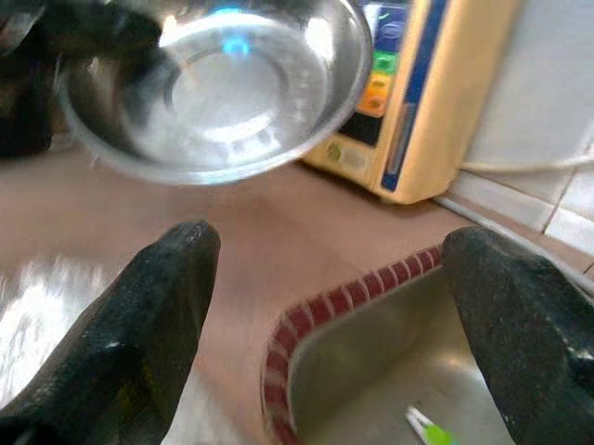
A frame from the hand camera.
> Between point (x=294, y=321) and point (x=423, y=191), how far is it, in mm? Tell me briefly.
A string stretched from point (x=423, y=191) to point (x=294, y=321) would measure 226 millimeters.
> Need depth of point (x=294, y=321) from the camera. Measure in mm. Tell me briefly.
In this image, the depth of point (x=294, y=321) is roughly 235 millimeters.
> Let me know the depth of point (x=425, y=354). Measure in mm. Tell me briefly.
Along the camera's viewing axis, point (x=425, y=354) is 388 millimeters out.
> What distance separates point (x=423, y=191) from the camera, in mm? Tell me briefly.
Point (x=423, y=191) appears at a camera distance of 390 millimeters.
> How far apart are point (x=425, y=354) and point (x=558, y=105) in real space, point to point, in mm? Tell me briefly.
The straight-line distance between point (x=425, y=354) and point (x=558, y=105) is 304 millimeters.
